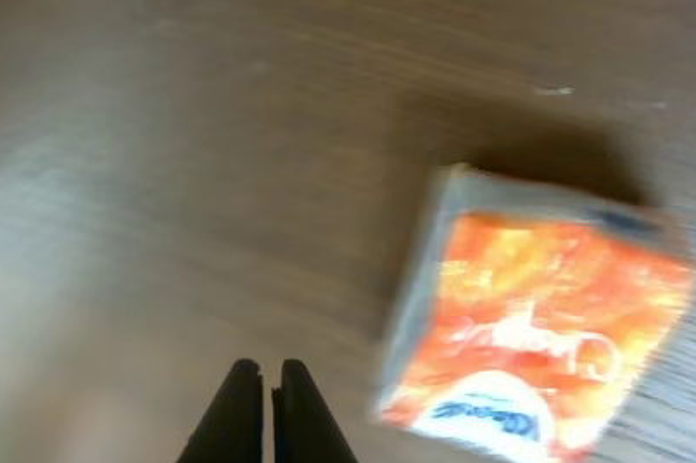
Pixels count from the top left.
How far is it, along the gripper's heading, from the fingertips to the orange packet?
3.1 centimeters

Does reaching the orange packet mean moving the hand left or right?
Right

